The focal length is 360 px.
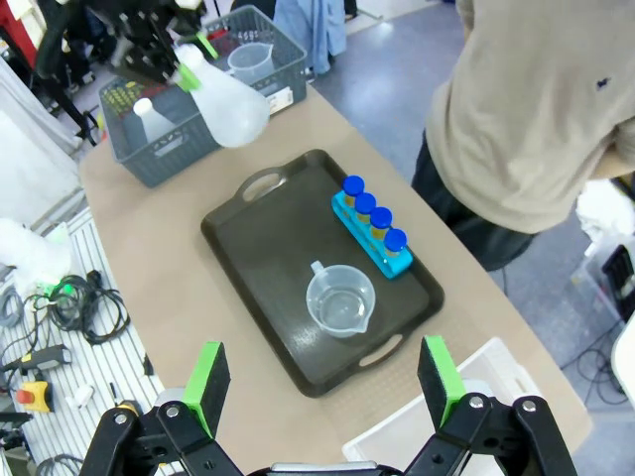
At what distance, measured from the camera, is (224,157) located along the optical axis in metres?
0.75

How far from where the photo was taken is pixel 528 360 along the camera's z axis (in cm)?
53.7

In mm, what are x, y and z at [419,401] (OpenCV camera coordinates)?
(160, 249, 521)

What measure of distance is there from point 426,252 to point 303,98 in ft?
1.46

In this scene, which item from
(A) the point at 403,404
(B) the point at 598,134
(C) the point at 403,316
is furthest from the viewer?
(C) the point at 403,316

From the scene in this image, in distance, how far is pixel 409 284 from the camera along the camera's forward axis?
1.994 ft

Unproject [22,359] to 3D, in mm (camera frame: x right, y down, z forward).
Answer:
(-784, 306, 687)

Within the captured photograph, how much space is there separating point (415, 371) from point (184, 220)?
0.52 metres

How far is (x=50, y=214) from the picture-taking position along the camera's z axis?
5.788 ft

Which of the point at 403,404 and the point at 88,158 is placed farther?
the point at 88,158

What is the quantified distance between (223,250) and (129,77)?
0.43 m

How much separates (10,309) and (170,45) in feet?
3.39

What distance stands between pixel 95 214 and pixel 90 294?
20.5 centimetres

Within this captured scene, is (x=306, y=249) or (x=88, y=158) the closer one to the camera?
(x=306, y=249)

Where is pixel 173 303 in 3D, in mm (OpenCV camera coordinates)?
(-273, 112, 636)

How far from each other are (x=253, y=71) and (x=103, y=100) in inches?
15.12

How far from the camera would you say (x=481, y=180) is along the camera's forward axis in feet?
1.93

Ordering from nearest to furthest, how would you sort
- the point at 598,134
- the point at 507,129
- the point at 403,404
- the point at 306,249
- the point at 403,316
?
the point at 598,134, the point at 507,129, the point at 403,404, the point at 403,316, the point at 306,249

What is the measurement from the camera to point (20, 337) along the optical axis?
2.510 feet

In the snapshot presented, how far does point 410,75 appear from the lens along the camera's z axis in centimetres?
199.5

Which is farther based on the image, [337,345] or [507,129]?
[337,345]

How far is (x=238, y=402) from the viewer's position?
1.841 feet

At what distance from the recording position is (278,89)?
2.340 ft
